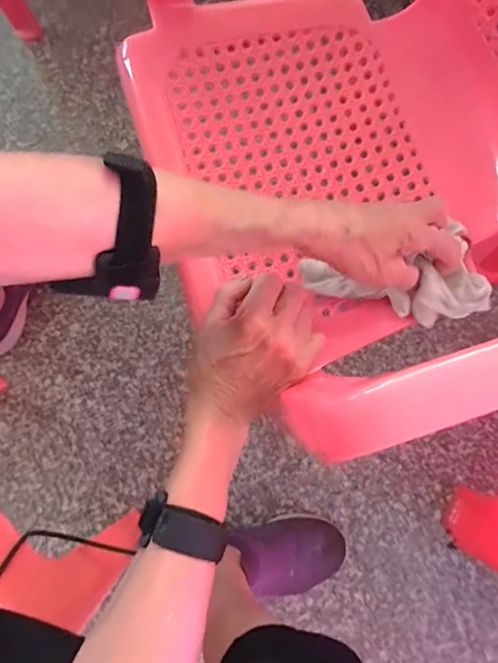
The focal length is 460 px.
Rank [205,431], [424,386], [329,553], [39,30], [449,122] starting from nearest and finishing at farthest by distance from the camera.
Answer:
[424,386], [205,431], [449,122], [329,553], [39,30]

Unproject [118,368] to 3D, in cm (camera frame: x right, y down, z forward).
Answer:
(-19.9, 5.4, 72.1)

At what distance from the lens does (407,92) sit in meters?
0.447

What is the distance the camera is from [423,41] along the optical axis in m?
0.428

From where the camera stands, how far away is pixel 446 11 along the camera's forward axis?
40.6 cm

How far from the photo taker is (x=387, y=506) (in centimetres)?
71.3

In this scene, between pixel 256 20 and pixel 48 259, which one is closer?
pixel 48 259

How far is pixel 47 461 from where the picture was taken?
0.707 m

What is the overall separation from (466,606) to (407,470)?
0.198 metres

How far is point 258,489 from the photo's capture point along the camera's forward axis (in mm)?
709

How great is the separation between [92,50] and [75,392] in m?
0.591

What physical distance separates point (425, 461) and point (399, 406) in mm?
547

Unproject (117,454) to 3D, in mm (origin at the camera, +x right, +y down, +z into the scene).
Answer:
(-195, 179, 715)

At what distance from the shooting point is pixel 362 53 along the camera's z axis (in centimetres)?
45.6

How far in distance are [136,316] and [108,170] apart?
1.611 feet

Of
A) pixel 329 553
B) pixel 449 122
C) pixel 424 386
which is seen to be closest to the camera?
pixel 424 386

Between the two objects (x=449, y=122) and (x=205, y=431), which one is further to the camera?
(x=449, y=122)

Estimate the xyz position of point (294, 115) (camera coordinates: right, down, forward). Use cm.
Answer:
(4.7, -22.4, 45.8)

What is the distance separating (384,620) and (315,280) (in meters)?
0.550

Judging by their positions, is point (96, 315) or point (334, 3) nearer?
point (334, 3)

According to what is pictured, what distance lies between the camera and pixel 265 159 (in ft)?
1.489

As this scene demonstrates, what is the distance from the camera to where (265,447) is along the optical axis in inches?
28.15

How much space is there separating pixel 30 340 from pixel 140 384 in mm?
180
